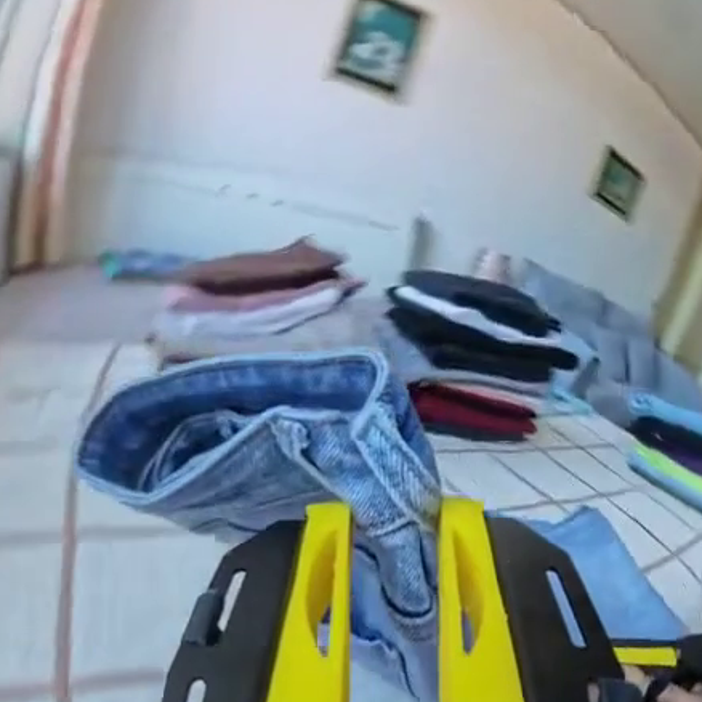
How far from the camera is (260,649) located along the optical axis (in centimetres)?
6.8

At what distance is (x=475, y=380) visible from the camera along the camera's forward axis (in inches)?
37.30

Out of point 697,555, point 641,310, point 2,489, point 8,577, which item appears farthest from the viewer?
point 641,310

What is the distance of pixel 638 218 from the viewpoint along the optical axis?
3773 mm

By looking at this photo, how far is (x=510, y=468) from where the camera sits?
35.98 inches

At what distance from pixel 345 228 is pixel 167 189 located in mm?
1066

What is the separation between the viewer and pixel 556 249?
3523mm

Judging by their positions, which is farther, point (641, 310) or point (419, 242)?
point (641, 310)

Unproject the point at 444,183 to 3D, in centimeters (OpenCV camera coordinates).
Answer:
(60.4, -116.0, 302.2)

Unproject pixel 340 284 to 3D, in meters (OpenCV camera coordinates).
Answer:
(-0.019, -0.122, 0.836)

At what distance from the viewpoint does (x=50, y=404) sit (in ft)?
2.442

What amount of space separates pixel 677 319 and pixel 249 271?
487.4 cm

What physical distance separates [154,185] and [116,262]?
21.91 inches

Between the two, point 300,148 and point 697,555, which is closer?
point 697,555

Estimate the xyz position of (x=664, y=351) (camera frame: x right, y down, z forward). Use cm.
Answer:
(323.5, -21.8, 412.3)

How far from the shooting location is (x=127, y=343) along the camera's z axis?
3.733 ft

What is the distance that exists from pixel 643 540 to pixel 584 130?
11.817 ft

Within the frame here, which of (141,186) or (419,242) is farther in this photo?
(419,242)

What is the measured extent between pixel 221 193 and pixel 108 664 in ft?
8.389

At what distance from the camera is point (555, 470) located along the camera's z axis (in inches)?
38.39

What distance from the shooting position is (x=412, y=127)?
282.6 centimetres

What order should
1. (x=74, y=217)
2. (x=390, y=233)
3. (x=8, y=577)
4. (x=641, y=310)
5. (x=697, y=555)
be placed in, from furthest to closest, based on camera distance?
(x=641, y=310) → (x=390, y=233) → (x=74, y=217) → (x=697, y=555) → (x=8, y=577)

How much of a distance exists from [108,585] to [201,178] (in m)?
2.451
